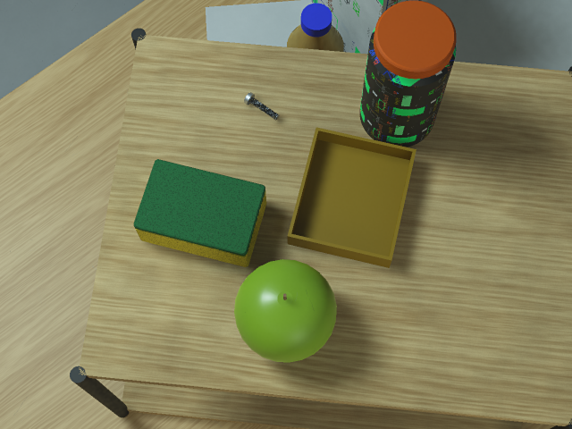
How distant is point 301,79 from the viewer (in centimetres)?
84.8

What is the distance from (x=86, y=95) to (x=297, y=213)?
403 millimetres

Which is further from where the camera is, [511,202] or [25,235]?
[25,235]

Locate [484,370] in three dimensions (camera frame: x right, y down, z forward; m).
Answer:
(0.161, 0.126, 0.757)

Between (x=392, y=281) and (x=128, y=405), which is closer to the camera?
(x=392, y=281)

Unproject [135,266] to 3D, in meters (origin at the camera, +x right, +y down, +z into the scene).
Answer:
(-0.127, 0.044, 0.790)

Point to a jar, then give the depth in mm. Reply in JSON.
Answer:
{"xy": [407, 72], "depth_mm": 697}

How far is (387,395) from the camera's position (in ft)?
2.46

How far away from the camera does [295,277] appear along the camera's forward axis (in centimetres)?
71.1

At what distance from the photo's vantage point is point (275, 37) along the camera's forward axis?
1.10 meters

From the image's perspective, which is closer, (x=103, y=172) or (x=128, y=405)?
(x=128, y=405)

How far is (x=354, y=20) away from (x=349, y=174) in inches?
10.54

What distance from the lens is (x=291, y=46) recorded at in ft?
3.08

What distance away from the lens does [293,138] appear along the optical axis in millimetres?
829

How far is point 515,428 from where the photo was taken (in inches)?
36.78

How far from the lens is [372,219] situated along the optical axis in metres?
0.80

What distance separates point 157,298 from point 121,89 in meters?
0.38

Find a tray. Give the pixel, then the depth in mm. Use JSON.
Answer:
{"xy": [351, 197], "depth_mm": 806}

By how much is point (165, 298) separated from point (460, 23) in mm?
537
